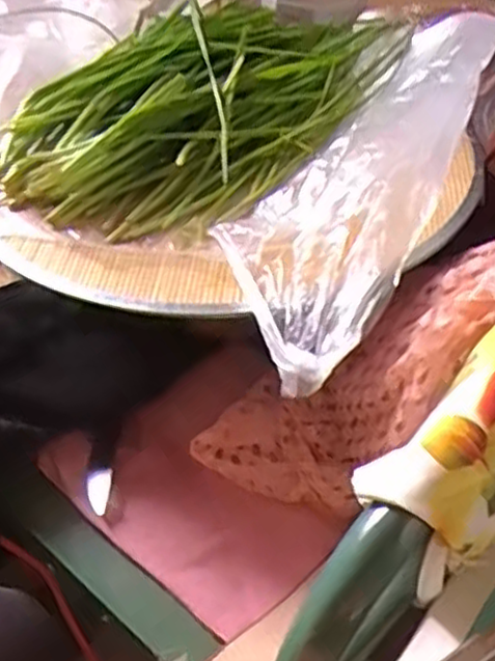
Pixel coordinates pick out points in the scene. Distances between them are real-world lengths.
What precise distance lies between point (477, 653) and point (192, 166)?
33.4cm

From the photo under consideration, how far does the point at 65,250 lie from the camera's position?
1.589 ft

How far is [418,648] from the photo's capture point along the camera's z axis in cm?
40.6

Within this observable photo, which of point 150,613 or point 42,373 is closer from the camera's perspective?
point 150,613

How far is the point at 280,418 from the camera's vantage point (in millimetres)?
513

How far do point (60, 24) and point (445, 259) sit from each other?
1.323ft

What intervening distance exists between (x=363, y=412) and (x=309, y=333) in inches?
3.13

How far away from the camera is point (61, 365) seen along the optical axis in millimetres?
559

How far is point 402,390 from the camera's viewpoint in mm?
431

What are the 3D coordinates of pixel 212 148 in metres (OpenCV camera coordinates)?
(-0.024, -0.121, 0.518)

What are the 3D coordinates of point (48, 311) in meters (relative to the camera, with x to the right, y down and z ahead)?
(-0.148, -0.014, 0.570)

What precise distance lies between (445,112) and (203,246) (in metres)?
0.16

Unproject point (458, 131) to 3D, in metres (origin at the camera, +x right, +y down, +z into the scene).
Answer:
(0.122, -0.115, 0.445)

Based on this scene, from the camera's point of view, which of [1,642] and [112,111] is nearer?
[1,642]

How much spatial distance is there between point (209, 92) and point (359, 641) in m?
0.37

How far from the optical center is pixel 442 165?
43.2cm

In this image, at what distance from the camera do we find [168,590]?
1.558ft

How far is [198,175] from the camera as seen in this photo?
1.668 ft

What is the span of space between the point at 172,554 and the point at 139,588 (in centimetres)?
2.9

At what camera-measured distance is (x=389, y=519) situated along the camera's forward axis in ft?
1.04

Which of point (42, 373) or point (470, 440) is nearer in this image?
point (470, 440)

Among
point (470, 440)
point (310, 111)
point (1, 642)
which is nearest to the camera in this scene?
point (470, 440)

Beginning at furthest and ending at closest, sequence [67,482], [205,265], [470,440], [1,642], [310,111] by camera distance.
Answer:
[310,111] > [67,482] > [205,265] > [1,642] > [470,440]
